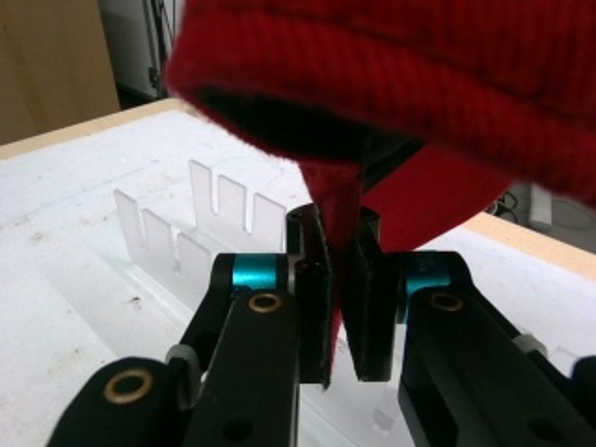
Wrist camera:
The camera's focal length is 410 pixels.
**Question:** How far is the cap at pixel (x=488, y=101) from me, looking through this camera? No need to be exact. Reply in plain English.
**Answer:** About 6 centimetres.

**Question:** Kindly provide the distance between point (x=25, y=224) and the cap at pixel (x=488, y=101). No need to be exact. Reply in plain English.
**Answer:** Around 40 centimetres.

**Question:** how far is point (x=297, y=319) from point (x=10, y=425) in real life
No need to be exact. Reply in plain English.
**Answer:** They're about 23 centimetres apart.

**Question:** I want to know how far point (x=593, y=326) is from the camera. No need to be exact. Reply in plain English.
**Answer:** Around 28 centimetres.

**Question:** How far off is point (x=101, y=140) from whoever took this picture? No need to be exact. Reply in plain English.
**Answer:** 50 centimetres from the camera.

**Question:** Roughly how far is point (x=479, y=302) from point (x=593, y=326) in the actual scene? No need to be exact. Reply in plain English.
**Answer:** About 27 centimetres, straight-line.

**Question:** How far apart, point to point, are point (x=101, y=140) and point (x=298, y=311)? No need to be exact. Reply in plain English.
**Answer:** It's about 51 centimetres.

